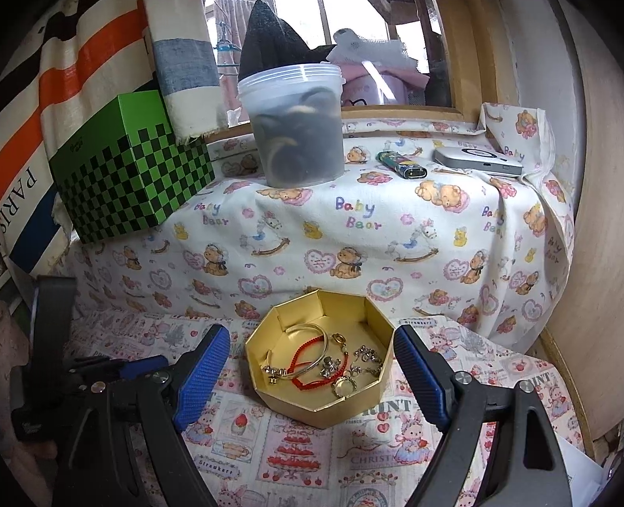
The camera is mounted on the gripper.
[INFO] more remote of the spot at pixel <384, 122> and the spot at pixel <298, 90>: the spot at pixel <384, 122>
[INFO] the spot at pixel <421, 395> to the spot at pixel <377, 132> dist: 27.6 cm
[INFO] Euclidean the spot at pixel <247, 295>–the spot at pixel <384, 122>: 25.5 cm
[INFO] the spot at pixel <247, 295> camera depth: 25.7 cm
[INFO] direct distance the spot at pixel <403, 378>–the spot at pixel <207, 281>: 22.5 cm
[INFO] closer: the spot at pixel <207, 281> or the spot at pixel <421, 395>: the spot at pixel <421, 395>
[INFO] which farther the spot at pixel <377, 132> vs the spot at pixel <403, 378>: the spot at pixel <377, 132>
